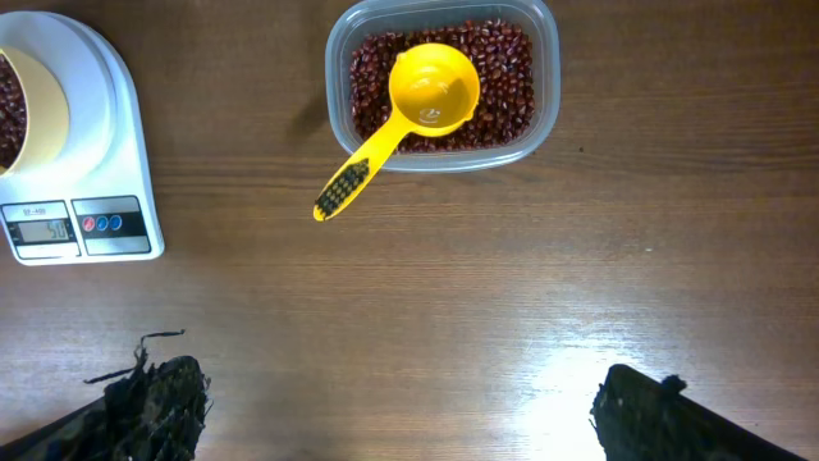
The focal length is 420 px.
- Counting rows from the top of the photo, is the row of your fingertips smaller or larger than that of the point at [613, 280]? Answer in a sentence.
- The row number is larger for the fingertips.
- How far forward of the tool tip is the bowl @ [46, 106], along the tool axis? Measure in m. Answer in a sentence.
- The approach-axis offset between the TCP and the bowl @ [46, 106] is 0.259 m.
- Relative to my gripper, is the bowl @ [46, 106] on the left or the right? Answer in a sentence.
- The bowl @ [46, 106] lies to the gripper's left.
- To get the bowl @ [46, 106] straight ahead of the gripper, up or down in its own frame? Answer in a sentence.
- In the gripper frame, the vertical direction toward the bowl @ [46, 106] is up.
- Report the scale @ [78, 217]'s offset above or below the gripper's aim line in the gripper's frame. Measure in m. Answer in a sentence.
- The up/down offset of the scale @ [78, 217] from the tool axis, in the gripper's frame, is 0.079 m down.
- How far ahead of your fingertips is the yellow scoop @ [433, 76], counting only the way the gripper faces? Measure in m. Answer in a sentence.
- The fingertips would draw even with the yellow scoop @ [433, 76] after a forward move of 0.251 m.
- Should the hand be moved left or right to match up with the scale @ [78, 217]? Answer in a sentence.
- To bring the tool in line with the scale @ [78, 217], nudge it left.
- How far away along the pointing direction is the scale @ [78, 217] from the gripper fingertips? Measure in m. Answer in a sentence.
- In the pointing direction, the distance still to close between the jaws and the scale @ [78, 217] is 0.283 m.
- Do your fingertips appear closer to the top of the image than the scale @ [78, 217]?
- No.
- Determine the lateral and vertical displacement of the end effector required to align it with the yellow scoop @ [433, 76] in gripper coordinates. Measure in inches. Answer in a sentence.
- The in-plane displacement from the gripper axis to the yellow scoop @ [433, 76] amounts to 0.7 in right and 1.9 in up.
